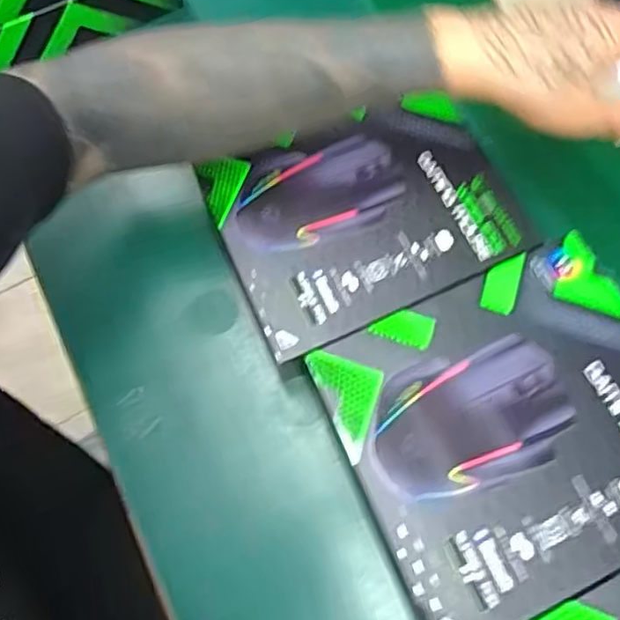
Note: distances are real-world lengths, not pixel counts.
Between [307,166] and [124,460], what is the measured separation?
0.714ft

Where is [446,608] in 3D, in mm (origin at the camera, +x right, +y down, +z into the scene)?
(65, 137, 319)

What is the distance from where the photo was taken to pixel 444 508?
0.331m

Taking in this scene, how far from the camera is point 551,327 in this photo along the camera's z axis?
0.357 m

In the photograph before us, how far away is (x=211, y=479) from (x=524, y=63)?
302 millimetres

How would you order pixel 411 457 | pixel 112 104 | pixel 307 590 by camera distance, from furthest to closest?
pixel 307 590, pixel 411 457, pixel 112 104

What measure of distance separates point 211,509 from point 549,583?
0.187 m

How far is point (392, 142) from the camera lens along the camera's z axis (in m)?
0.397

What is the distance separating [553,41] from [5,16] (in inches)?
15.29

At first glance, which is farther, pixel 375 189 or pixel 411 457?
pixel 375 189

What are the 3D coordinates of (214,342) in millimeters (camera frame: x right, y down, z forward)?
(-64, 18, 418)

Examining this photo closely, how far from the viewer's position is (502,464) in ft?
1.103

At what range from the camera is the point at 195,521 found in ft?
1.272

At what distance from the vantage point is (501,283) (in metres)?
0.366

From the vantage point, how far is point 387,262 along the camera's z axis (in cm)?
37.2

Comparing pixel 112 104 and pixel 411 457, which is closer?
pixel 112 104

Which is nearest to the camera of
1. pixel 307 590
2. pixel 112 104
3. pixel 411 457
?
pixel 112 104

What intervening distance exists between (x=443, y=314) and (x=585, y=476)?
0.350 feet

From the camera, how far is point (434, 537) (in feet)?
1.075

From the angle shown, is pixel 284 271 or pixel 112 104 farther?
pixel 284 271

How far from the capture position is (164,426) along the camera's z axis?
1.319 ft

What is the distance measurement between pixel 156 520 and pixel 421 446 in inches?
6.56

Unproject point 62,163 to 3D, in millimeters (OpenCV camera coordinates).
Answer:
(-129, -77, 304)
